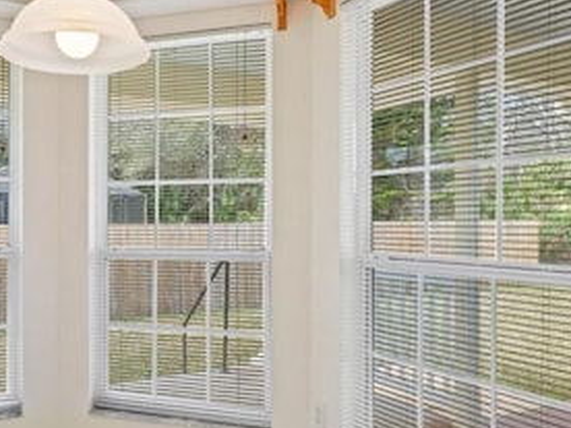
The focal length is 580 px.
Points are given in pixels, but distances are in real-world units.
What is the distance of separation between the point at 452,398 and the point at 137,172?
185 cm

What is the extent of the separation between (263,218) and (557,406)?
1489 mm

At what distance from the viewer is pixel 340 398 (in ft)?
9.10

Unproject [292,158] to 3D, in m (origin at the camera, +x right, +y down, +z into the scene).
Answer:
(0.01, -0.27, 2.94)

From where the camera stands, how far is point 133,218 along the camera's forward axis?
3.10m

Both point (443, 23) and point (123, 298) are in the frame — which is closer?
point (443, 23)

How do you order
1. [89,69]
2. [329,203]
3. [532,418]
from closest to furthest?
[89,69] < [532,418] < [329,203]

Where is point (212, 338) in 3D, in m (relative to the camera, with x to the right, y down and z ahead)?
(-0.40, 0.66, 3.05)

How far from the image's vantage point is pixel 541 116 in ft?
6.91

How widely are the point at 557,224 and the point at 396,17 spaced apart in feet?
3.59

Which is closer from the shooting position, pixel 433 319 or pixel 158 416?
pixel 433 319

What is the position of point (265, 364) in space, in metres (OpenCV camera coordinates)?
(-0.12, 0.77, 3.00)

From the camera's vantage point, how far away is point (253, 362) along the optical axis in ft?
9.92

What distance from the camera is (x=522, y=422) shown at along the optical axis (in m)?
2.17

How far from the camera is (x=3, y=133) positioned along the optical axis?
2.98m

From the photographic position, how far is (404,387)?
2.57 metres

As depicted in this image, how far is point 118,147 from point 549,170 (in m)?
2.04

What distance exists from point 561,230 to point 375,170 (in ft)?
2.75

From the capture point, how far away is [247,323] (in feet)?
9.96

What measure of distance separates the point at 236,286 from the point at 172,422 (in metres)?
0.81

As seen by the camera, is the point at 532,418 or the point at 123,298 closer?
the point at 532,418

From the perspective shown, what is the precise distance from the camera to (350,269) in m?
2.77

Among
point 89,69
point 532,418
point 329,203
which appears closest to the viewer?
point 89,69
